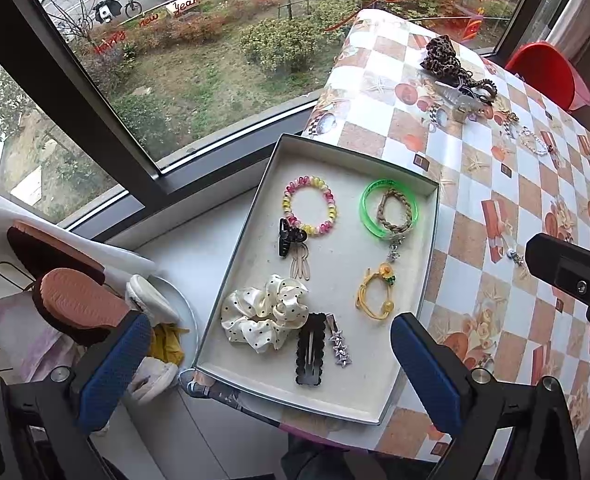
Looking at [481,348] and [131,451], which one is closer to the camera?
[481,348]

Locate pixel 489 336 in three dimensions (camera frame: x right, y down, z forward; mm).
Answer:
(269, 132, 313)

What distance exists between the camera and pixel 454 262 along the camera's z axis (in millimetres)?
340

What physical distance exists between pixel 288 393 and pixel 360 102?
411 millimetres

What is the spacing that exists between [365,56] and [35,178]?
93.2 centimetres

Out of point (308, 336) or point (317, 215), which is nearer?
point (308, 336)

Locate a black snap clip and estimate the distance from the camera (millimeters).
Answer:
[309, 349], 301 millimeters

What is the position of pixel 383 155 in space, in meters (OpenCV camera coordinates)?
(0.125, -0.116, 0.376)

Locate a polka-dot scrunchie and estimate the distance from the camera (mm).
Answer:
[262,316], 294 mm

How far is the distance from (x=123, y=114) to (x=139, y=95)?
6.2 cm

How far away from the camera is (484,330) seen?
0.32 metres

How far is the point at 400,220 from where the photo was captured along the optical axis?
0.35m

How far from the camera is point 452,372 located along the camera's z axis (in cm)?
7.4

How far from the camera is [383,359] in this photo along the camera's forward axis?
304 mm

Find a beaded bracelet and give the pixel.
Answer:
[311,206]

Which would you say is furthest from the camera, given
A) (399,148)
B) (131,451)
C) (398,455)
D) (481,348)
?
(131,451)

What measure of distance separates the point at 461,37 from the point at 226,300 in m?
1.24

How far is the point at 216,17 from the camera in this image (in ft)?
1.38

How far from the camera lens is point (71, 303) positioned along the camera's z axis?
0.30m

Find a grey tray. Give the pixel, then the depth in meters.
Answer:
[429,234], 0.321 meters

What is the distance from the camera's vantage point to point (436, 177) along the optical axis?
0.37 metres

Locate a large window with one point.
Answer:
(173, 52)

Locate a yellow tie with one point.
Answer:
(376, 299)
